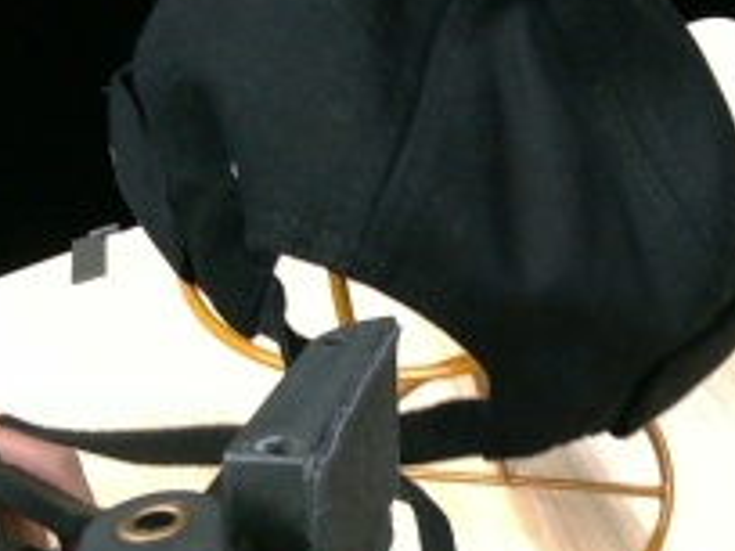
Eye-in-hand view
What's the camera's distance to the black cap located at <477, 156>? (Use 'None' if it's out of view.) about 0.170m
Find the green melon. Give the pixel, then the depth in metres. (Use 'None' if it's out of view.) None
